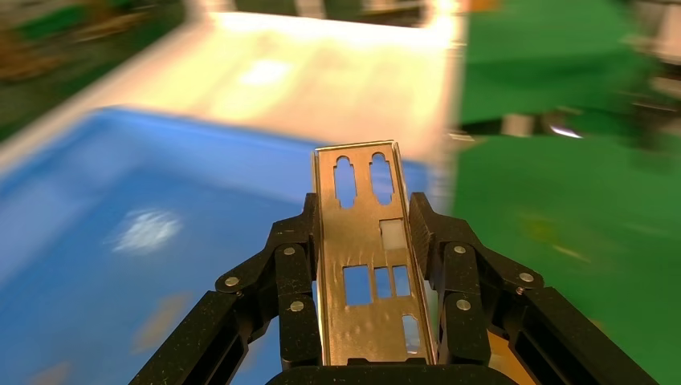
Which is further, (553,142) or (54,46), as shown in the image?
(54,46)

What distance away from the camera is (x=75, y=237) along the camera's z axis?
364mm

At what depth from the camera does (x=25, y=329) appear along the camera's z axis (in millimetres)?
306

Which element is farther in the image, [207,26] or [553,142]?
[553,142]

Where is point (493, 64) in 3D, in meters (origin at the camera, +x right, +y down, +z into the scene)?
(0.504, -0.440, 1.153)

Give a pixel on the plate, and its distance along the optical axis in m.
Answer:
[370,257], 0.155 m

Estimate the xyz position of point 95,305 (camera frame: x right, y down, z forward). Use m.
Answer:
(-0.225, 0.100, 0.316)

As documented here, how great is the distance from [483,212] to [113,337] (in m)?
0.582

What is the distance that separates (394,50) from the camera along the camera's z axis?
0.516 m

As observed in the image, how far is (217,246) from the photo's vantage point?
0.346m

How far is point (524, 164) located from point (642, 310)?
0.326 meters

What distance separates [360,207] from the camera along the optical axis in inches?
6.54

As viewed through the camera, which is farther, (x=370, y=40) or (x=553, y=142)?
(x=553, y=142)

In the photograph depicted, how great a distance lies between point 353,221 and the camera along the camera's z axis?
163 millimetres

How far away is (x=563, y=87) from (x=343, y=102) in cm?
103.8

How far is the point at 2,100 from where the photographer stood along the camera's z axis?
1.757 meters

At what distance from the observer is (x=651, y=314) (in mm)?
473

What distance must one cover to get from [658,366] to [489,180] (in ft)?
1.228
